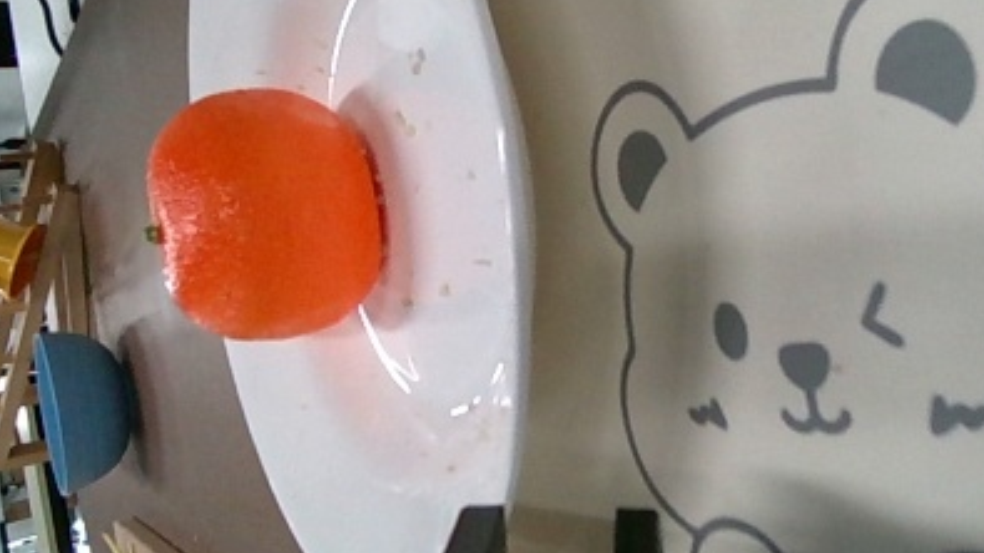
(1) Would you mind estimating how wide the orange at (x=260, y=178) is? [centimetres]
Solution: Looks like 6.2 centimetres.
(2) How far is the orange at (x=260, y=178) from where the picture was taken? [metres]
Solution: I'd say 0.261 metres.
